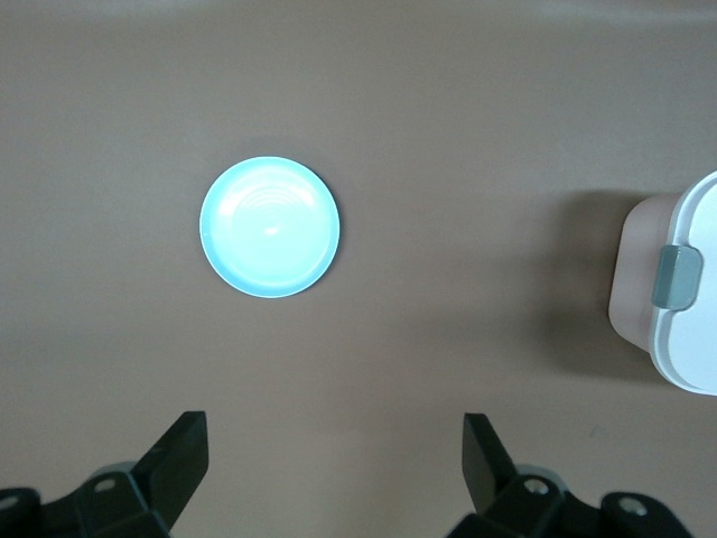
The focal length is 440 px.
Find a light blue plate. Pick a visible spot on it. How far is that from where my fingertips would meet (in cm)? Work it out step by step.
Where the fingertips would meet: pixel (334, 438), depth ~ 16.4 cm
Light blue plate: pixel (270, 215), depth ~ 58.6 cm
Ahead = object depth - fingertip depth = 58.6 - 16.4 = 42.2 cm
Right of the fingertips ~ -11.3 cm
Down from the fingertips ~ -14.0 cm
Total distance = sqrt(ahead**2 + right**2 + down**2) = sqrt(42.2**2 + (-11.3)**2 + (-14.0)**2) = 45.9 cm
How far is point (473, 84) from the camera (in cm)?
56.4
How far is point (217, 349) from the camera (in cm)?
61.3
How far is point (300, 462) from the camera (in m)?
0.631
